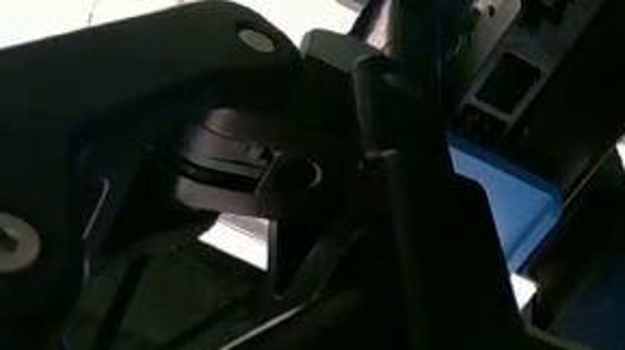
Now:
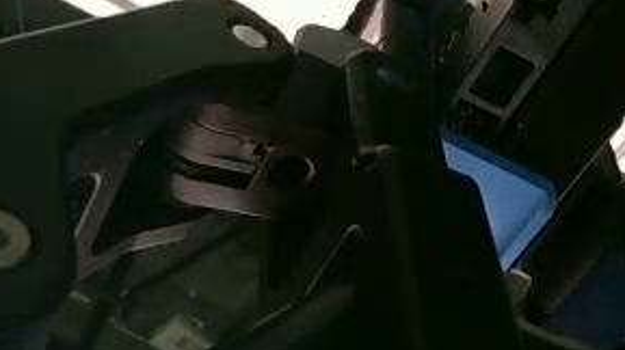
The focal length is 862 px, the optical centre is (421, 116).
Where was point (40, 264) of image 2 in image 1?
on the gripper
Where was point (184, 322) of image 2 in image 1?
out of view
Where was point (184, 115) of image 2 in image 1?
on the gripper
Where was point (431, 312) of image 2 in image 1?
on the gripper
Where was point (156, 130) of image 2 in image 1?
on the gripper
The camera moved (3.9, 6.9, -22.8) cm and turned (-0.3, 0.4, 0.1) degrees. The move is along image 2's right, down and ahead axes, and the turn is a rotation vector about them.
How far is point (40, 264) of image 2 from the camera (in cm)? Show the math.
Same point in image 1: it moves with the camera, so can't triangulate
Depth ~ 6.8 cm
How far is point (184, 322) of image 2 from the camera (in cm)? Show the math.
Same point in image 1: out of view, so can't triangulate
Depth ~ 180.4 cm
